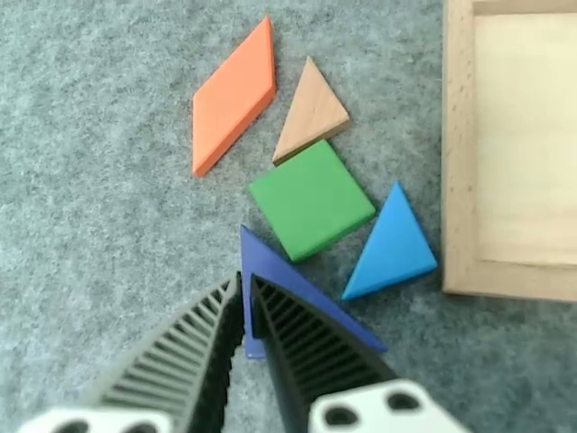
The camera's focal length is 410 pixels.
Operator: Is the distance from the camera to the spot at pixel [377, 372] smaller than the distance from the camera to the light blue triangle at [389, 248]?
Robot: yes
